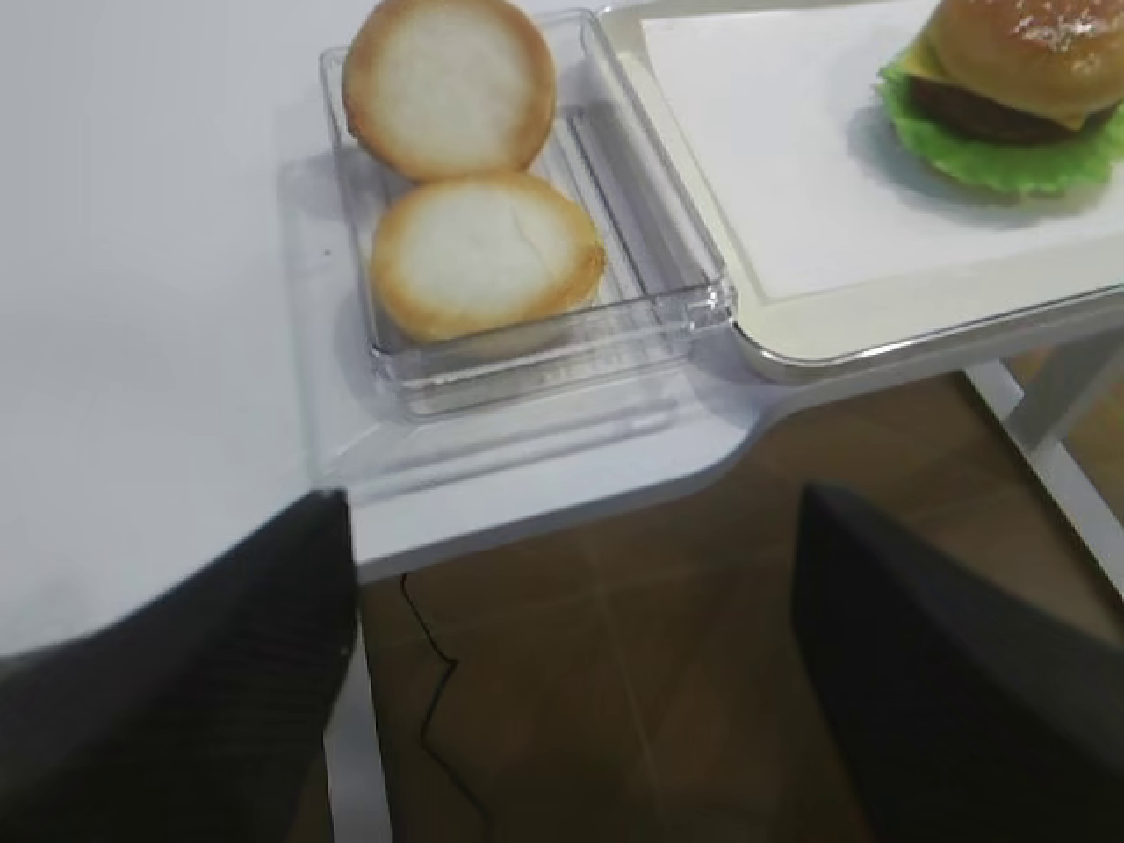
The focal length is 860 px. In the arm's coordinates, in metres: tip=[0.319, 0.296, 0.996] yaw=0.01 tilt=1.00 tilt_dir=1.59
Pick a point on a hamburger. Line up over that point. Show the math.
Hamburger: pixel (1001, 71)
Spot straight below the gripper: (576, 805)
Offset right in the image: about 0.187 m
Offset up in the image: about 0.273 m
Image right, in the arm's axes = (cos(yaw), sin(yaw)) = (cos(0.01), sin(0.01)) = (1.000, 0.010)
Image up, in the arm's axes = (-sin(yaw), cos(yaw)) = (-0.010, 1.000)
Move = offset right * image right + offset up * image up = 0.187 * (1.000, 0.010) + 0.273 * (-0.010, 1.000) = (0.184, 0.275) m
Goal = tip + move = (0.319, 0.296) + (0.184, 0.275) = (0.503, 0.571) m
Length of the move = sqrt(0.184^2 + 0.275^2) = 0.331 m
Lined up before the move (within 0.02 m)? 0.331 >= 0.02, so no
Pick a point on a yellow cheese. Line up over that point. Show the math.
Yellow cheese: pixel (919, 60)
Spot straight below the gripper: (576, 805)
Offset right in the image: about 0.164 m
Offset up in the image: about 0.304 m
Image right, in the arm's axes = (cos(yaw), sin(yaw)) = (cos(0.01), sin(0.01)) = (1.000, 0.010)
Image up, in the arm's axes = (-sin(yaw), cos(yaw)) = (-0.010, 1.000)
Move = offset right * image right + offset up * image up = 0.164 * (1.000, 0.010) + 0.304 * (-0.010, 1.000) = (0.161, 0.306) m
Goal = tip + move = (0.319, 0.296) + (0.161, 0.306) = (0.480, 0.602) m
Length of the move = sqrt(0.161^2 + 0.306^2) = 0.346 m
Lined up before the move (within 0.02 m)? 0.346 >= 0.02, so no
